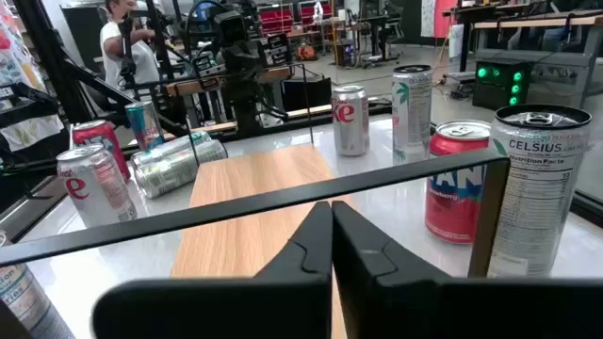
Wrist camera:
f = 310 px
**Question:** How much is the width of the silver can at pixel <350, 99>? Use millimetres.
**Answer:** 66 millimetres

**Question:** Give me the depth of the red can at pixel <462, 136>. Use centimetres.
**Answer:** 33.6 centimetres

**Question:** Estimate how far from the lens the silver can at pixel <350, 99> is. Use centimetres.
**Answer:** 52.6 centimetres

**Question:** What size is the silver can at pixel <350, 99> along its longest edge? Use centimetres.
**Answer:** 12.5 centimetres

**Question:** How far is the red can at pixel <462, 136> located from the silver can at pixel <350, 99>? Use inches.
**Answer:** 9.0 inches

